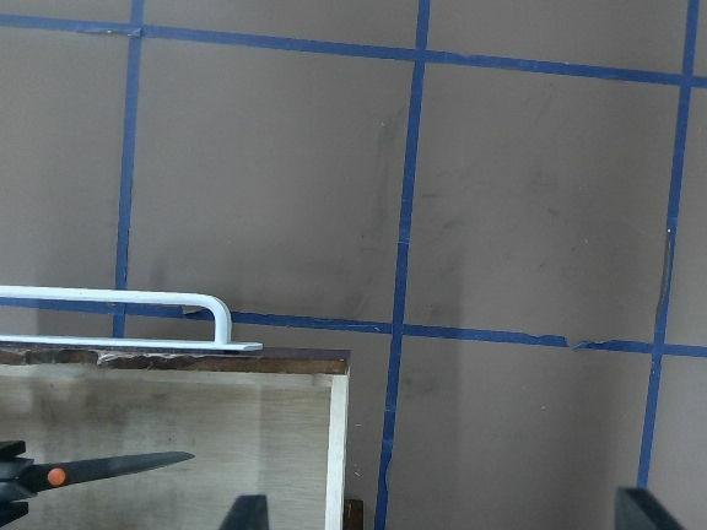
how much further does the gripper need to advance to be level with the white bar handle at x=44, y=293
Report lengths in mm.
The white bar handle at x=44, y=293: 183 mm.

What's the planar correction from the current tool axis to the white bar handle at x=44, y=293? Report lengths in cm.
It's 22.2 cm left and 4.2 cm up in the gripper's frame.

